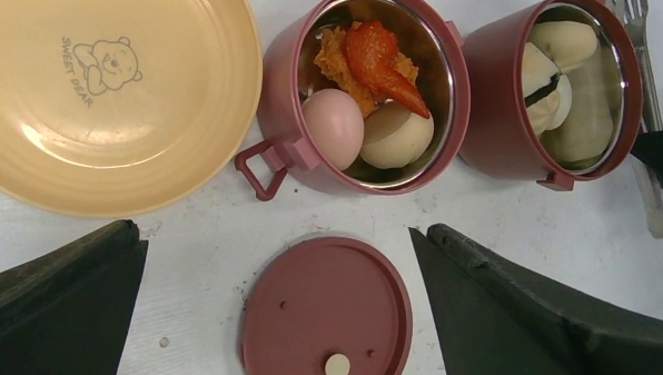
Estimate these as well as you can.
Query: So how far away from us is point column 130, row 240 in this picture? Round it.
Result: Approx. 5 inches.
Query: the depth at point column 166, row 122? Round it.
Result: Approx. 12 inches.
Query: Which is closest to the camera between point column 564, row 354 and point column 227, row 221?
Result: Point column 564, row 354.
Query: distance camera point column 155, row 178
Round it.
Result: Approx. 12 inches.
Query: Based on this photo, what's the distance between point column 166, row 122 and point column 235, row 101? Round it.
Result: Approx. 2 inches.
